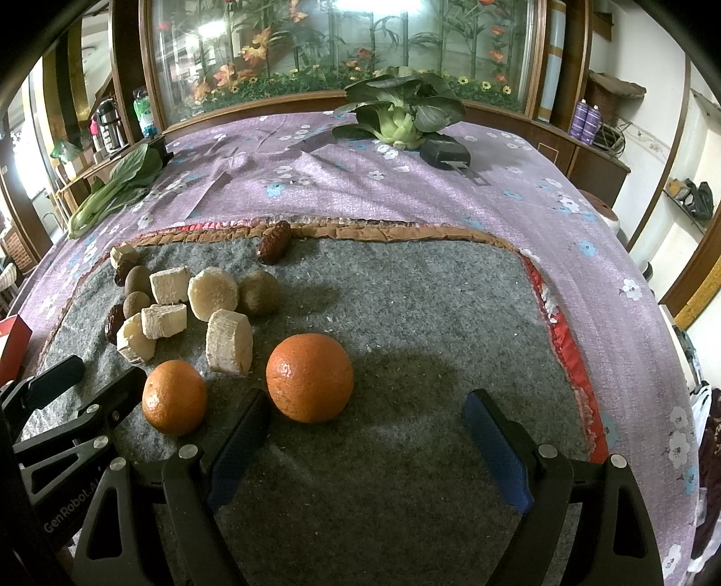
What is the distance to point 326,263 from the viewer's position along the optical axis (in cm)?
16.6

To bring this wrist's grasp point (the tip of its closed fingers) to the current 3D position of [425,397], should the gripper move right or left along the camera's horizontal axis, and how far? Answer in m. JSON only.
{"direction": "right", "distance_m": 0.026}

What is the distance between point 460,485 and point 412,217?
0.575 ft

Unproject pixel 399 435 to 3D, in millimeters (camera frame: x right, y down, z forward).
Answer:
(15, 48, 107)

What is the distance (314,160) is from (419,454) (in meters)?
0.29

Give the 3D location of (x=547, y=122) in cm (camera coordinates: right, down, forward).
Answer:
(95.1, -102.5, 91.7)

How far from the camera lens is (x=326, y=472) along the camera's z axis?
9.8cm

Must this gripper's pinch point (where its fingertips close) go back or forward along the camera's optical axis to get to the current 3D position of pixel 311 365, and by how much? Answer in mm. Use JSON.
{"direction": "back", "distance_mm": 35}

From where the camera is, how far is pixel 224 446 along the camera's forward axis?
7.1cm

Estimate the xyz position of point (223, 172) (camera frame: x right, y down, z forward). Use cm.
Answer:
(-16.9, -17.8, 26.9)

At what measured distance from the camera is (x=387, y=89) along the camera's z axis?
258 mm

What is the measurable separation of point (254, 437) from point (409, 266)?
0.13m

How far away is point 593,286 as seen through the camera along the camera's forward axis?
16.5cm

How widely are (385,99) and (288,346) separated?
35.0cm

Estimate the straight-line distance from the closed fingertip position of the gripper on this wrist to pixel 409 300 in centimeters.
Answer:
5.7

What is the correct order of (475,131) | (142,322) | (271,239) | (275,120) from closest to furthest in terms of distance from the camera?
1. (142,322)
2. (271,239)
3. (475,131)
4. (275,120)

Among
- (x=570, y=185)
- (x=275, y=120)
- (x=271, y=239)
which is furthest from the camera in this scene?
(x=275, y=120)

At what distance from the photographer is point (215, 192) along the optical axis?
9.65 inches

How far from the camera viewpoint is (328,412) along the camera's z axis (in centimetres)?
9.7

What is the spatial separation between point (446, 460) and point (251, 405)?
81mm

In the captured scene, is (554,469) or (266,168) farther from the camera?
(266,168)

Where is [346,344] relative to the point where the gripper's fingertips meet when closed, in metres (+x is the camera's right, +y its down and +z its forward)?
(-0.009, -0.025, 0.005)

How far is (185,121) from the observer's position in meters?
0.89

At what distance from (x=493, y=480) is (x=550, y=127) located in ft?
4.82

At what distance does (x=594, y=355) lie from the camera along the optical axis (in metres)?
0.13

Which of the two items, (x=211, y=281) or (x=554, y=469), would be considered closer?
(x=554, y=469)

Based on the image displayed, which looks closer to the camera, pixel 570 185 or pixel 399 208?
pixel 399 208
